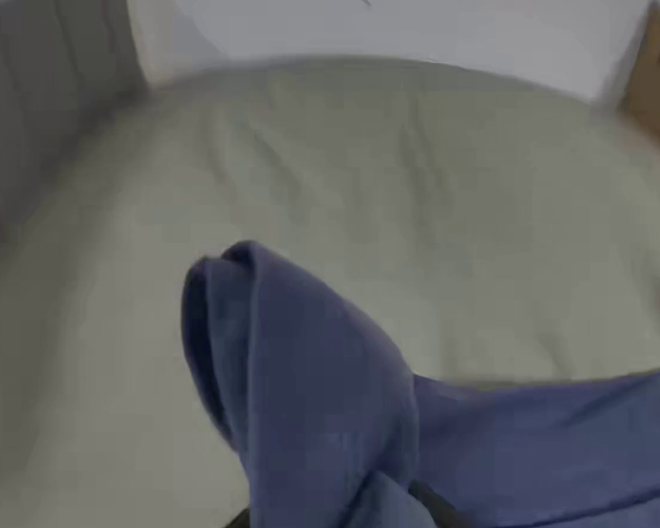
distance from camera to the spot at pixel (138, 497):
148 millimeters
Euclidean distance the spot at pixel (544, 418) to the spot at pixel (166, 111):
753 millimeters
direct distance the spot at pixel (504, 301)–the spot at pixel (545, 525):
160 millimeters
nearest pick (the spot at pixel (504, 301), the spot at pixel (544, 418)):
the spot at pixel (544, 418)
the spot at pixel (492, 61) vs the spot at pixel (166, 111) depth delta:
214 millimeters
